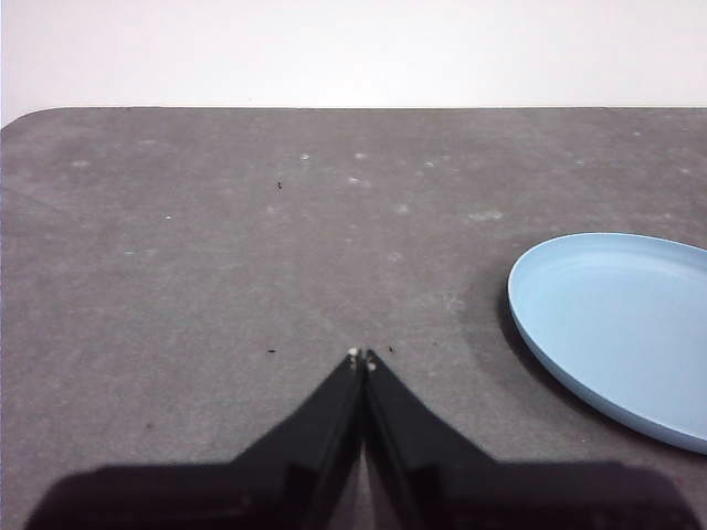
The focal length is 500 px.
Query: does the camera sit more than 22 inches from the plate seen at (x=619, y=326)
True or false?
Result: false
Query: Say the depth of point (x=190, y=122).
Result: approx. 66.9 centimetres
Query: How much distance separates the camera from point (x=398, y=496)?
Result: approx. 8.0 centimetres
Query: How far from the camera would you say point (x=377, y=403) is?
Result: approx. 9.9 centimetres
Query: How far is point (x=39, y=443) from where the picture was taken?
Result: approx. 24.4 centimetres
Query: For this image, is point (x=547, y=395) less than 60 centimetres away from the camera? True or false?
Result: true
